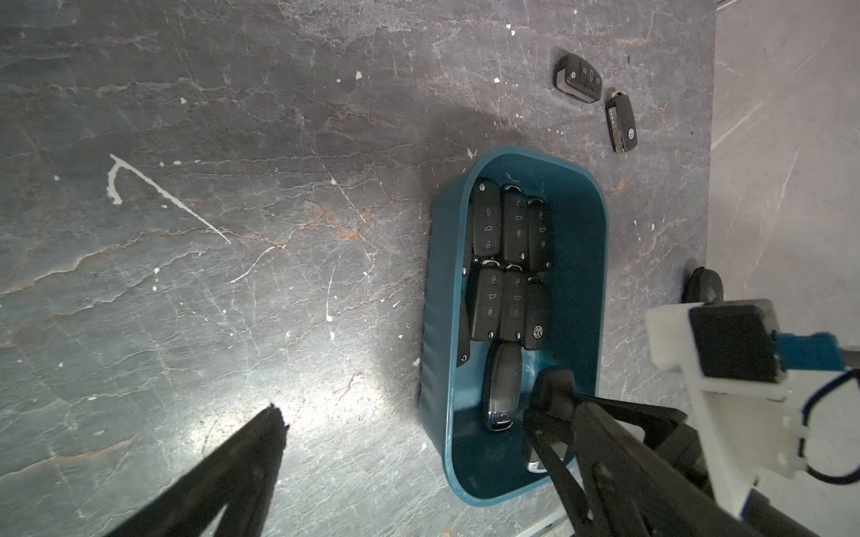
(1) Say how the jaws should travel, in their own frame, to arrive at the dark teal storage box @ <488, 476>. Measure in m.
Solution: Right: 0.048 m, down: 0.168 m and forward: 0.079 m
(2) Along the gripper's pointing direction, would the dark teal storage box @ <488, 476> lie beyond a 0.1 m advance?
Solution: No
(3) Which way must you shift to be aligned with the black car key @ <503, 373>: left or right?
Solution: Right
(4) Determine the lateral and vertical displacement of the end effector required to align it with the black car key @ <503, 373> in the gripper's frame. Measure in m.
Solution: Right: 0.070 m and down: 0.132 m
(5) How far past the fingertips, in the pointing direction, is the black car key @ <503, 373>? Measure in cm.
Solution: Roughly 14.5 cm
